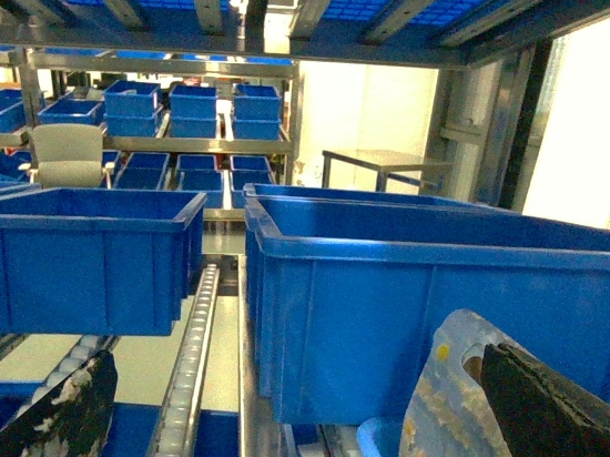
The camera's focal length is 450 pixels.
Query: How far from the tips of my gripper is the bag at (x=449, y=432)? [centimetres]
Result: 22.8
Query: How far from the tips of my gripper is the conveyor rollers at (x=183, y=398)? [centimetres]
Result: 42.4
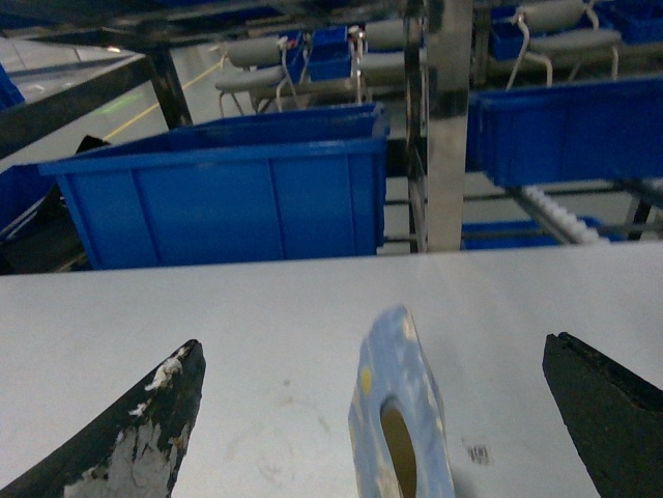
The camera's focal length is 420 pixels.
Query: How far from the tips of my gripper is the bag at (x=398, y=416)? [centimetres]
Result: 8.3
